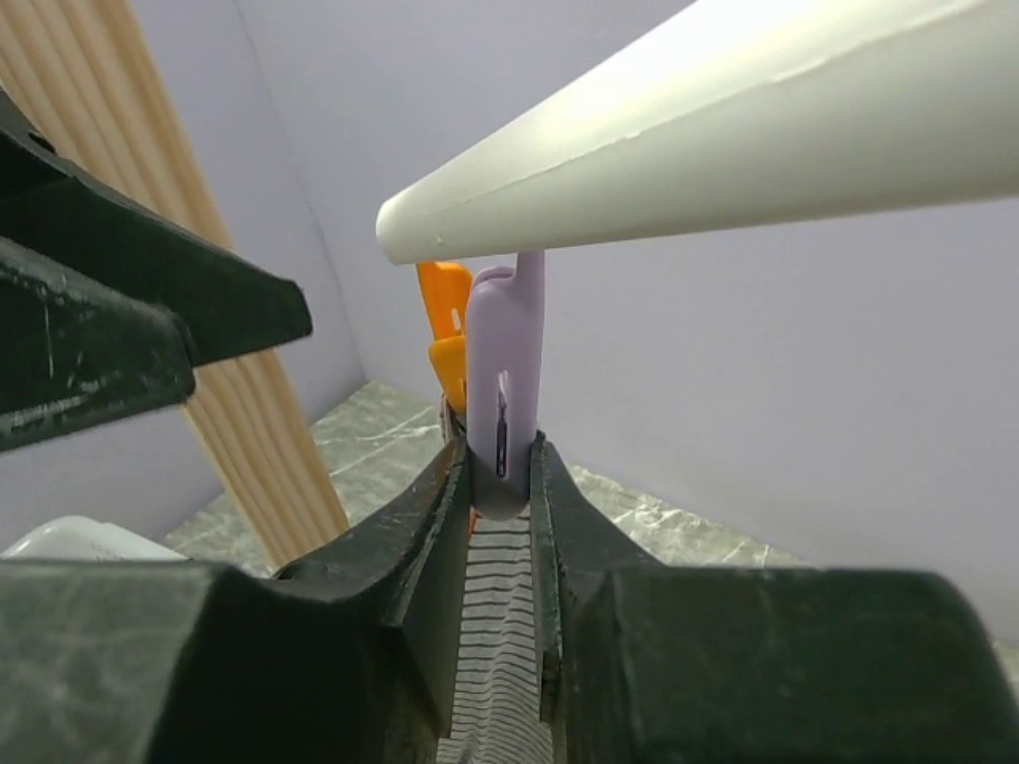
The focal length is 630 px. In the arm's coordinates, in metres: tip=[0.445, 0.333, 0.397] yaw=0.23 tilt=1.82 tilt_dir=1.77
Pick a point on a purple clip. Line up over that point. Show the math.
Purple clip: at (507, 298)
Going straight down, the gripper lands at: (499, 456)
Error right in the image ~ 0.009 m
Error up in the image ~ -0.004 m
Image right, in the arm's axes = (cos(yaw), sin(yaw)) = (cos(0.23), sin(0.23)) = (0.974, 0.228)
Image up, in the arm's axes = (-sin(yaw), cos(yaw)) = (-0.228, 0.974)
Move = error right * image right + error up * image up = 0.009 * (0.974, 0.228) + (-0.004) * (-0.228, 0.974) = (0.010, -0.002) m
Goal = tip + move = (0.445, 0.333) + (0.010, -0.002) = (0.455, 0.331) m
Distance to move = sqrt(0.010**2 + (-0.002)**2) = 0.010 m
Lined up before the move (within 0.02 m)? 0.010 < 0.02, so yes
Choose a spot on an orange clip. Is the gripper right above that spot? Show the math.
Orange clip: at (443, 282)
Going straight down, the gripper lands at: (499, 456)
Error right in the image ~ -0.012 m
Error up in the image ~ 0.042 m
Image right, in the arm's axes = (cos(yaw), sin(yaw)) = (cos(0.23), sin(0.23)) = (0.974, 0.228)
Image up, in the arm's axes = (-sin(yaw), cos(yaw)) = (-0.228, 0.974)
Move = error right * image right + error up * image up = -0.012 * (0.974, 0.228) + 0.042 * (-0.228, 0.974) = (-0.021, 0.038) m
Goal = tip + move = (0.445, 0.333) + (-0.021, 0.038) = (0.424, 0.371) m
Distance to move = sqrt((-0.021)**2 + 0.038**2) = 0.043 m
Lined up (within 0.02 m)? 0.043 >= 0.02, so no
